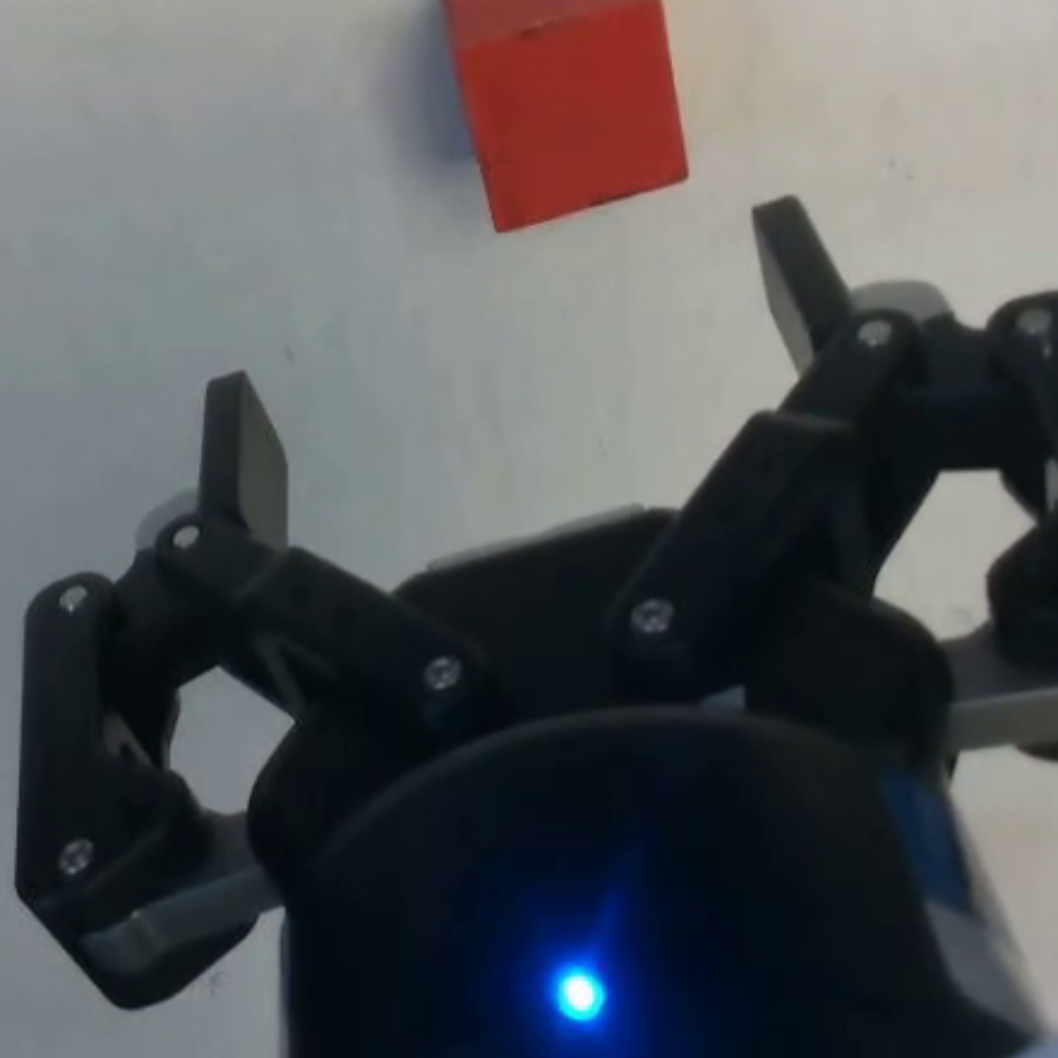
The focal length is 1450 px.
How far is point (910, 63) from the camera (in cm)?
39.2
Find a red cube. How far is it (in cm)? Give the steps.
Pixel: (564, 75)
Opposite edges: (464, 106), (668, 51)
Apparent span = sqrt((668 - 464)^2 + (106 - 51)^2) = 211 px
Physical span: about 4.7 cm
Distance from the camera = focal length * physical span / apparent span = 1450 * 4.7 / 211 = 32.3 cm
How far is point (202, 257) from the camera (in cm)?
42.6
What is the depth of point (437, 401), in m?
0.455
